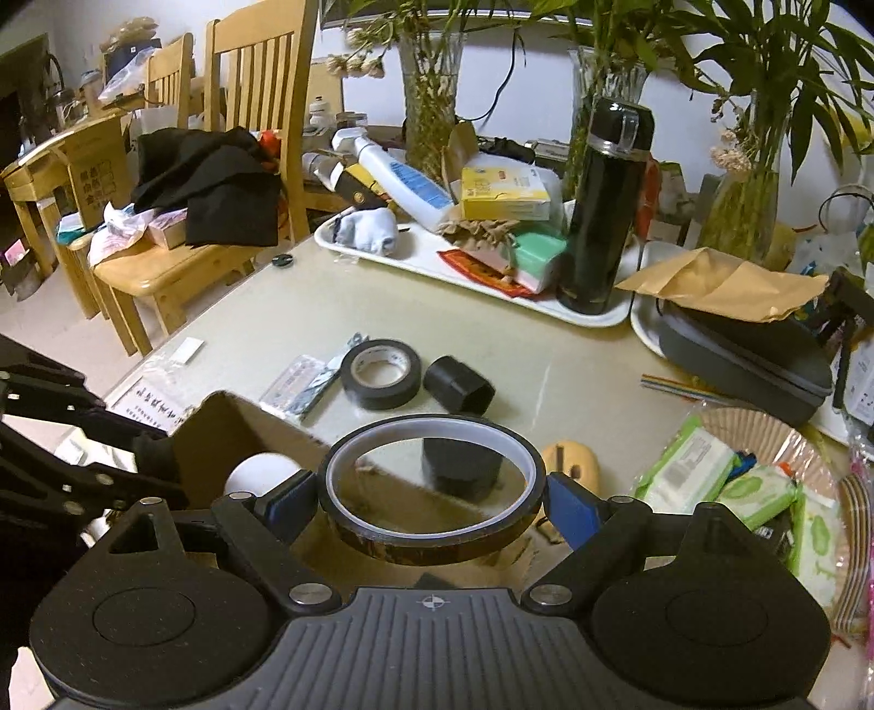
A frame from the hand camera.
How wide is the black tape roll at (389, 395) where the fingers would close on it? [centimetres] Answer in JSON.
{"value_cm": 7.1}
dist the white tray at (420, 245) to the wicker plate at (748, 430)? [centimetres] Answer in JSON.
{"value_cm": 44.9}
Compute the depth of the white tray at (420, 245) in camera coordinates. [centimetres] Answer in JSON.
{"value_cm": 52.9}
